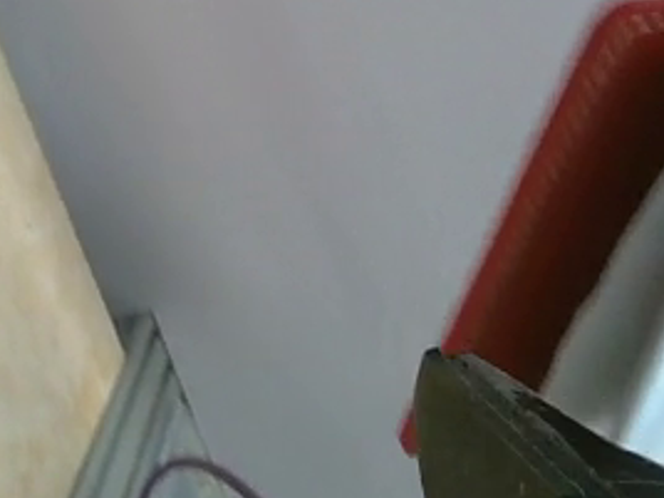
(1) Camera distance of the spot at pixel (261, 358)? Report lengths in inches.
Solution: Approximately 31.2 inches.
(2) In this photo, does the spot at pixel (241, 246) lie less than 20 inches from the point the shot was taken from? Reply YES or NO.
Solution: NO
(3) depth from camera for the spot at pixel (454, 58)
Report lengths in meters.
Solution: Approximately 0.693 meters.
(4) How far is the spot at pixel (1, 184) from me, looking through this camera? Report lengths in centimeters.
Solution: Close to 58.9 centimeters.
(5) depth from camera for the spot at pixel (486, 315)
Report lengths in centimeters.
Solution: Roughly 21.8 centimeters.
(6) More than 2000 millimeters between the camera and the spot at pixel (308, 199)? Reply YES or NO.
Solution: NO
